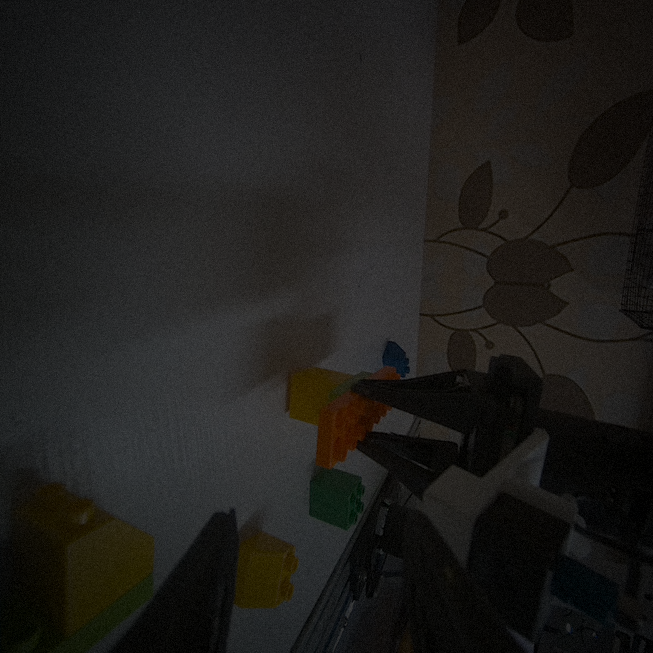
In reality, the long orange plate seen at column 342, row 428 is 48 mm wide.
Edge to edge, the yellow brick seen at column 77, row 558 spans 43 mm.
